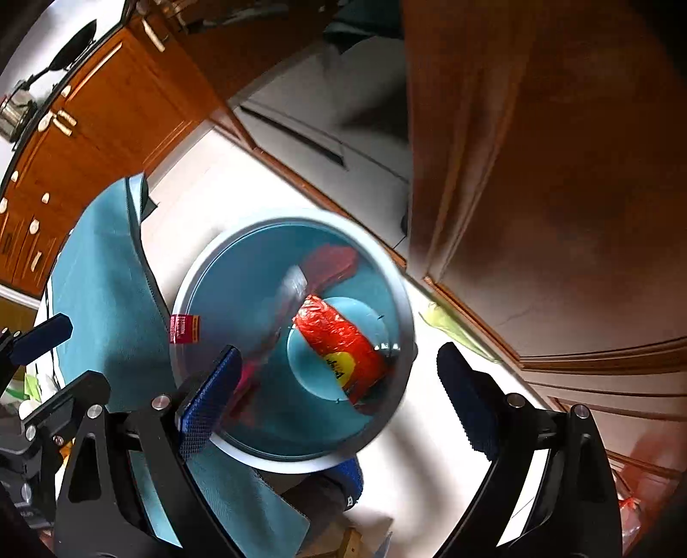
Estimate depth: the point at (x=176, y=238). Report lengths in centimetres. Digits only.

86.3

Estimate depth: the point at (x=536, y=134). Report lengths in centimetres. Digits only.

10.4

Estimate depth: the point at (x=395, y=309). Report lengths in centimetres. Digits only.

18.8

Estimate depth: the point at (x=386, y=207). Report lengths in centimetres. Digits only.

38.5

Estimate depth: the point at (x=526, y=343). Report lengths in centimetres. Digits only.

32.7

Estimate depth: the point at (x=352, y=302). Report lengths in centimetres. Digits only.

45.1

